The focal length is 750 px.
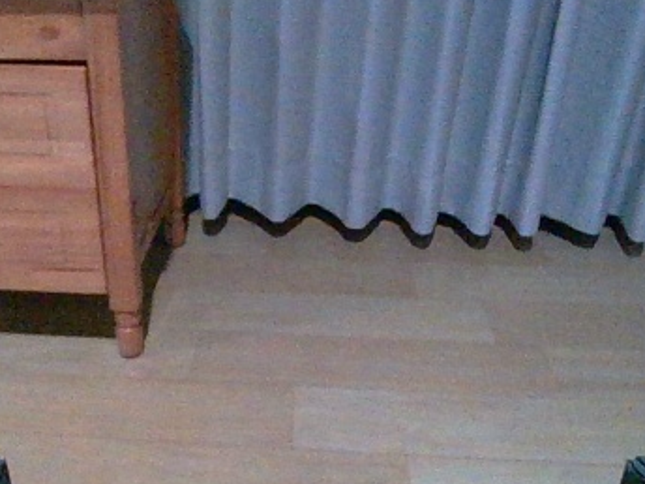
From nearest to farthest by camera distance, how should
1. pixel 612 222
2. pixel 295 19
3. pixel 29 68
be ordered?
pixel 29 68
pixel 295 19
pixel 612 222

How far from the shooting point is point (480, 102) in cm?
126.5

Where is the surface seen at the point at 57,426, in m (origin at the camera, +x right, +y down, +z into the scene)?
(-0.332, 0.231, 0.893)

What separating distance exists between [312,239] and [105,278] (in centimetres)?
53.7

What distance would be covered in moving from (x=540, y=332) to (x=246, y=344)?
45.0cm

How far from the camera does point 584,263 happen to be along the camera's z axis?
1371 millimetres

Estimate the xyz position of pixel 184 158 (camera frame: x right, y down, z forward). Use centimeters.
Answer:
(-23.6, -14.1, 127.8)

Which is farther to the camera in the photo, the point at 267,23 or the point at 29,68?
the point at 267,23

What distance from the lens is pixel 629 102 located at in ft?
4.128

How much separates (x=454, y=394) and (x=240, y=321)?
13.35 inches

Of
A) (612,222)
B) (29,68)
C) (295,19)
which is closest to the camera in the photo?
(29,68)

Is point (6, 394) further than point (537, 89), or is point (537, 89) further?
point (537, 89)

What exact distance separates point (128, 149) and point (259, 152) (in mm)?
424

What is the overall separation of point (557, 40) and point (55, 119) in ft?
2.529

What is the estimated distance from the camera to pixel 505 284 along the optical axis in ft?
4.230

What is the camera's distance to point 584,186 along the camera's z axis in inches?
52.46

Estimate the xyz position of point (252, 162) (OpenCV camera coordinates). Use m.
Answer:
(-0.122, -0.134, 1.290)

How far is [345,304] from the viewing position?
3.953ft

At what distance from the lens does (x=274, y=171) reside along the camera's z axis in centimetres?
128.7

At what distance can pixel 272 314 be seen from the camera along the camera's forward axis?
3.834ft

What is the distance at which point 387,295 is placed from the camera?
123.6 centimetres

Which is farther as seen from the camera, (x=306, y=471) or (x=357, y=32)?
(x=357, y=32)

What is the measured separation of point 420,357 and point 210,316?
0.326m
